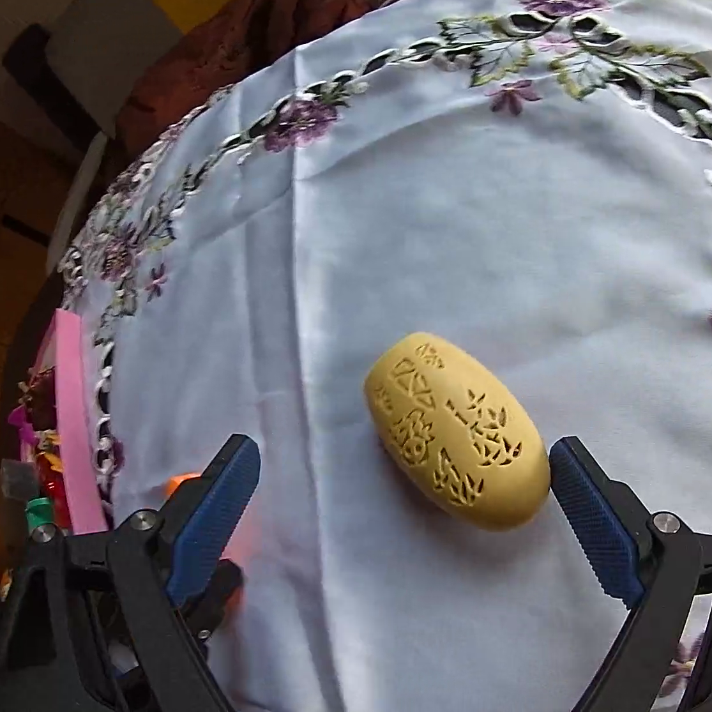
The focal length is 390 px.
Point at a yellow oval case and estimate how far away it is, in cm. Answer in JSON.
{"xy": [456, 435], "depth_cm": 11.0}
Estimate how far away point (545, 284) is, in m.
0.142
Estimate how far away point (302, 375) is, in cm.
17.2
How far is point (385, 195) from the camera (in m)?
0.186
